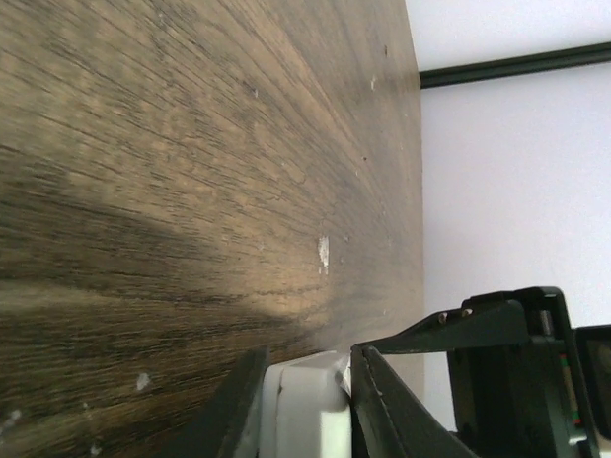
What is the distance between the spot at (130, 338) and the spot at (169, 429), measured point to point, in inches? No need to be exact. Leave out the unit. 1
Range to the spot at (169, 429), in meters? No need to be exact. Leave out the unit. 0.09
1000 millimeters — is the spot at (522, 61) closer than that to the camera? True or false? true
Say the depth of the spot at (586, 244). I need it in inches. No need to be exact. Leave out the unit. 28
